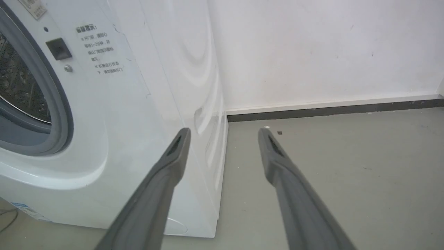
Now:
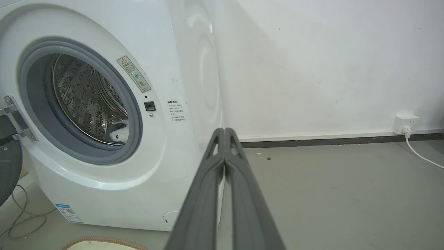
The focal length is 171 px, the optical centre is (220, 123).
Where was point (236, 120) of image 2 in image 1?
[236, 85]
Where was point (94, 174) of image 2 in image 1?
[36, 168]
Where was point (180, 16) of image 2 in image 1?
out of view
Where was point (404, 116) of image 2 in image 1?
out of view
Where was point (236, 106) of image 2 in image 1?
[236, 66]
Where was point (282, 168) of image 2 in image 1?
[297, 145]
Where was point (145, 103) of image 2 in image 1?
[50, 44]
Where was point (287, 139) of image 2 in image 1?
[303, 107]
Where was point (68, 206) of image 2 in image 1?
[25, 205]
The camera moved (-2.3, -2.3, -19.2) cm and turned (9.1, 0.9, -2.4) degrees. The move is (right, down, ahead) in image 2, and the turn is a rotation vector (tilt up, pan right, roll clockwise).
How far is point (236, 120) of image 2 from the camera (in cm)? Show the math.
Same point in image 1: (236, 85)
Lens distortion: small
With the camera's turn undone = (236, 85) rotated by (-9.1, -0.9, 2.4) degrees = (234, 113)
Shift in y = 113 - 120 = -7 px, too small to triangulate
Estimated depth ≈ 92.4 cm
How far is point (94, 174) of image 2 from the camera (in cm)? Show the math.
Same point in image 1: (36, 168)
Lens distortion: too large to triangulate
Estimated depth ≈ 52.3 cm
